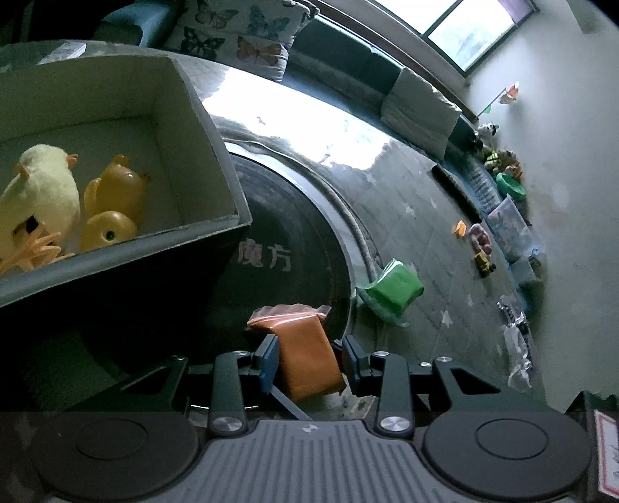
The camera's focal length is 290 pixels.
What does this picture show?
A black gripper is positioned at an orange packet on a shiny surface, with a green packet and an open box of yellow toys nearby.
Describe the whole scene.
A black two-fingered gripper reaches toward an orange packet on a table with a dark round area, and a green packet lies close by. An open box holding a fluffy yellow chick and other yellow toys is on the left. Behind the table are a blue-green sofa with cushions, a window and an assortment of toys and containers along a pale wall.
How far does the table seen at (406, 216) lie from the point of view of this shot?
37.9 cm.
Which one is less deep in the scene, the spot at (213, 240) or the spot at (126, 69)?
The spot at (213, 240).
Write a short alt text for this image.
A robot gripper at an orange packet beside a green packet and a box of yellow toys.
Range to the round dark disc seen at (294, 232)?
25.6 cm.
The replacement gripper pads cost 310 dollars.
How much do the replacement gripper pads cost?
The replacement gripper pads cost 310 dollars.
